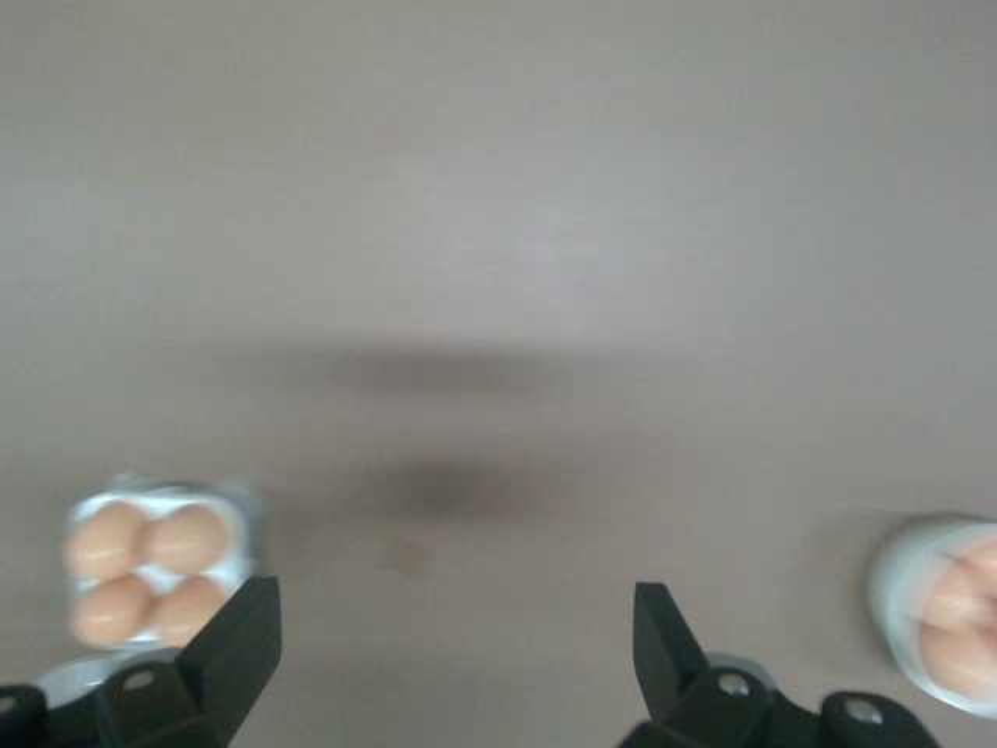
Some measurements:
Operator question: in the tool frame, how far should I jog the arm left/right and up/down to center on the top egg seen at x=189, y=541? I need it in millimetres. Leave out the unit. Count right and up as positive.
-172, -59
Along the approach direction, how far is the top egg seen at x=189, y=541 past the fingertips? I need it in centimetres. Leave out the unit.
18.4
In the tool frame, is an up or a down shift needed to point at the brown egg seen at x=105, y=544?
down
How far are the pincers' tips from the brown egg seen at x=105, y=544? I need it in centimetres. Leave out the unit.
28.7
